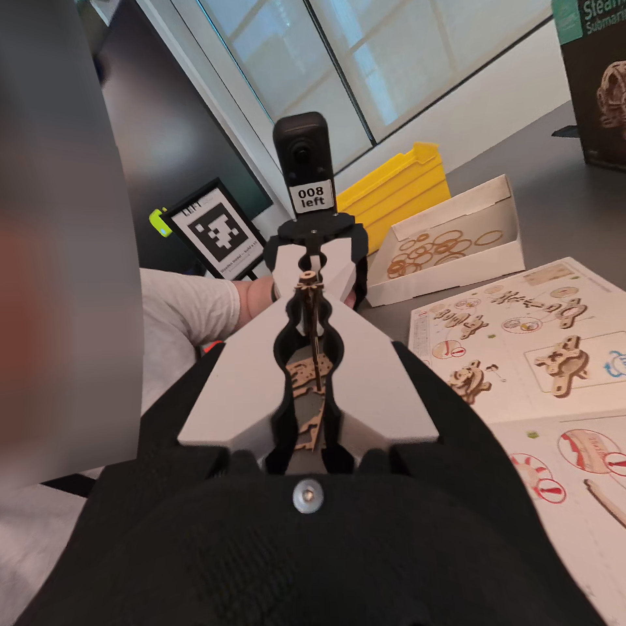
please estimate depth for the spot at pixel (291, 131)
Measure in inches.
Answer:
8.1
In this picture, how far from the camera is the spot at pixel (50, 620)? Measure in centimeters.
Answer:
4.0
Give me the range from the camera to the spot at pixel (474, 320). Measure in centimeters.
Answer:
22.5
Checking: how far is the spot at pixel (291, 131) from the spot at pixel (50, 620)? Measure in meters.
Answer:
0.252
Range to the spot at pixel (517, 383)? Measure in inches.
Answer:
6.5
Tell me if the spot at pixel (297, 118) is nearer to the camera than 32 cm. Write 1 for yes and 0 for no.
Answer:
1
